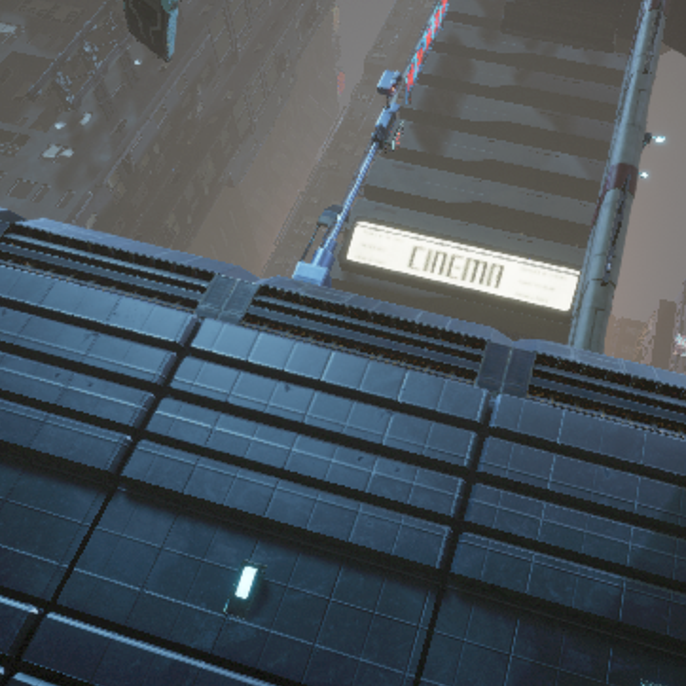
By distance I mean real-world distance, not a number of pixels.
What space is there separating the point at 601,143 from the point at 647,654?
2952cm

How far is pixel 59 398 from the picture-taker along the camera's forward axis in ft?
38.7

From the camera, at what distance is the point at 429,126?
1326 inches

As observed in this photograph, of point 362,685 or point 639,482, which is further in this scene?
point 639,482

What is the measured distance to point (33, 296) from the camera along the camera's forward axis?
43.5ft

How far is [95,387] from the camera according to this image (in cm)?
1188

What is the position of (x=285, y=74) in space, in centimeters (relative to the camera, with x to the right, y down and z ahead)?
(-482, -2368, 6105)

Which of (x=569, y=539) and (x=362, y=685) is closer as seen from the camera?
(x=362, y=685)

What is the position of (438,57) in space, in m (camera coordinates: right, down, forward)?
(5.62, -15.61, 36.89)

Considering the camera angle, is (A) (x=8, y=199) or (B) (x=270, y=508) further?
(A) (x=8, y=199)

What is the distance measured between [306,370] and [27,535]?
5555 millimetres

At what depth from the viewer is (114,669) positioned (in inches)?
350

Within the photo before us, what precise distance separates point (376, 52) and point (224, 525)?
271 ft

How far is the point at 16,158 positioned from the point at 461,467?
36.6 m

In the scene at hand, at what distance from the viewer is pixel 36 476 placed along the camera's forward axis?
1114cm

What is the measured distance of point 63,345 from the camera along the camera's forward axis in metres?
12.5

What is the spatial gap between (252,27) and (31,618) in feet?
173

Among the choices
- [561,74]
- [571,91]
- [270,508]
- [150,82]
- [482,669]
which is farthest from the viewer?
[150,82]

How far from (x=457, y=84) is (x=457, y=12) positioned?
244 inches

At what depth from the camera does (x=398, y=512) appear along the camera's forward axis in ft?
32.8

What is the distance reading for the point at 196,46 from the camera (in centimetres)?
4402

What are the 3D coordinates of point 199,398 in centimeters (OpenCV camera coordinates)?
(-262, 113, 1162)

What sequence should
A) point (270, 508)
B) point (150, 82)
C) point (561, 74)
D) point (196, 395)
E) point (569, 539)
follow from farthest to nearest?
point (150, 82) > point (561, 74) > point (196, 395) > point (270, 508) > point (569, 539)
